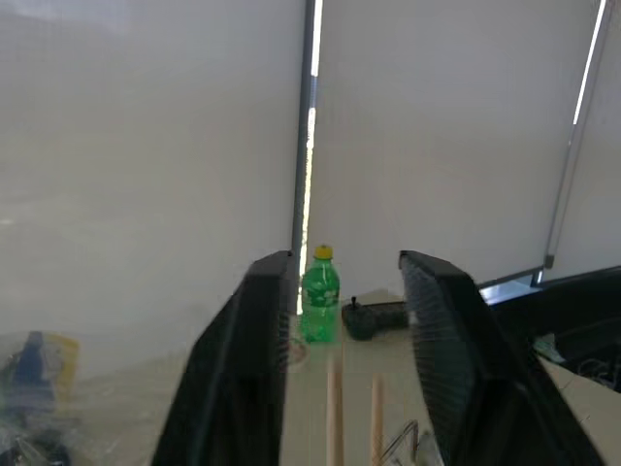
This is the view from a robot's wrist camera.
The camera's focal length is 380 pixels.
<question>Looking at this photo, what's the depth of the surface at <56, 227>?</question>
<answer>65.1 centimetres</answer>
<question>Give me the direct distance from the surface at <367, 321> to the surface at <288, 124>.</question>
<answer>47.6 centimetres</answer>
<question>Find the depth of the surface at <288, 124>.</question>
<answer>88.0 centimetres</answer>
